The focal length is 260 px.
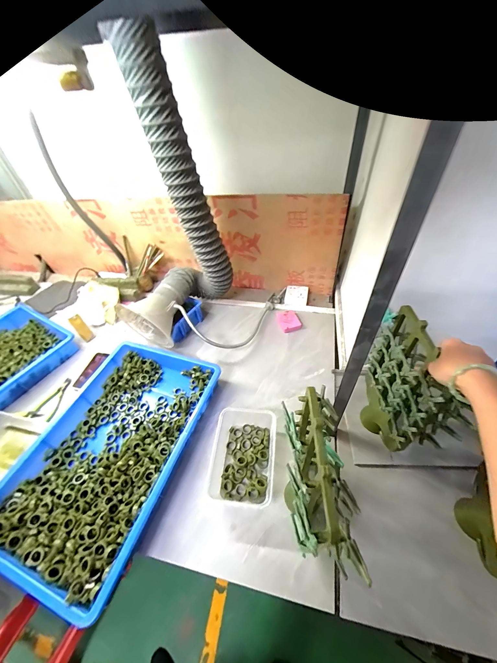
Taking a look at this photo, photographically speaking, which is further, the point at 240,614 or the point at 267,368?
the point at 240,614

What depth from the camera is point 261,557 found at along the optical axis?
544 millimetres

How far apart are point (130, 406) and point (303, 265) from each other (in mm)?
780

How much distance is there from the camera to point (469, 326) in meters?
0.627

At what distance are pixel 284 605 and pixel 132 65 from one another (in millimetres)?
1756

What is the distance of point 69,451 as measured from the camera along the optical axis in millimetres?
710

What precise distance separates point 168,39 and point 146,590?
181.1cm

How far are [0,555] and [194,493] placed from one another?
1.303ft

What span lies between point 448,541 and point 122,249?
4.355 ft

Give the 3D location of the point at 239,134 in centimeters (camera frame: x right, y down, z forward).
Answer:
(-3.0, -67.8, 89.6)

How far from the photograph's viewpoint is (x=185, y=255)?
3.612ft

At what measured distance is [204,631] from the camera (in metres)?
0.963

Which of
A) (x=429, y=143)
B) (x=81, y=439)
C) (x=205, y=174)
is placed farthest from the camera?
(x=205, y=174)

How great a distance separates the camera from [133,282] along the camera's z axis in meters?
1.091

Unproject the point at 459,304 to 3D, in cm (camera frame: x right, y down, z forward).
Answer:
(49.6, -6.4, 61.0)

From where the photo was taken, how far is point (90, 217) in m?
0.970

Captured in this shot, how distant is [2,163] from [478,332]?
1522 mm

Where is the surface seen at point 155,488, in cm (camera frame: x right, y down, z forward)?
(-20.8, 35.0, 57.9)

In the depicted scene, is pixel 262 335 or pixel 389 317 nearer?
pixel 389 317

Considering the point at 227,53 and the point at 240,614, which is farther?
the point at 240,614

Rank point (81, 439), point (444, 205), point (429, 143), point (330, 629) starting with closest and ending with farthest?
point (429, 143)
point (444, 205)
point (81, 439)
point (330, 629)

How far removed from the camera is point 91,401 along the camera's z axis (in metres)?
0.779

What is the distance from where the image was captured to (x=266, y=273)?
1.081 m
